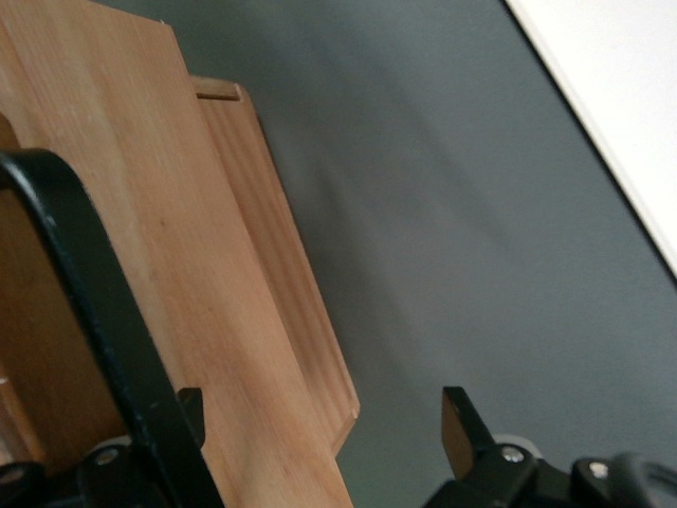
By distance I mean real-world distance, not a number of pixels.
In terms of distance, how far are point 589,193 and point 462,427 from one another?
249 mm

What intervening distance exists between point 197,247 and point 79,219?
0.313ft

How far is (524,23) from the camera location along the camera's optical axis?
0.912 ft

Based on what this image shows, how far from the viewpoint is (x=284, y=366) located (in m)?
0.209

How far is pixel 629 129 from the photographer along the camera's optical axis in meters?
0.270

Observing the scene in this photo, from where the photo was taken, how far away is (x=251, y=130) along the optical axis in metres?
0.365

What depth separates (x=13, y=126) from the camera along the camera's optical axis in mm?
121

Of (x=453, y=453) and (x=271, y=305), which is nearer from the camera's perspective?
(x=453, y=453)

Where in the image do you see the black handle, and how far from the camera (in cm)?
(90,307), 8.0 cm

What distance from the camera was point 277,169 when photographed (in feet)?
1.280

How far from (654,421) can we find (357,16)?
1.298ft

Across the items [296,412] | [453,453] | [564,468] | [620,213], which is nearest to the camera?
[453,453]

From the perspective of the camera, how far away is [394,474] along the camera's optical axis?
17.24 inches

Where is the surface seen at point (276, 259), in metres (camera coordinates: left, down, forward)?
(0.058, 0.005, 0.358)

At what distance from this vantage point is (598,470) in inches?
3.46

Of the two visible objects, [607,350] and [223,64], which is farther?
[223,64]

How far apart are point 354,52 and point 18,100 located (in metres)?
0.260

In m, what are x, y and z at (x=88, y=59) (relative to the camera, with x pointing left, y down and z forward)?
(0.094, -0.072, 0.149)
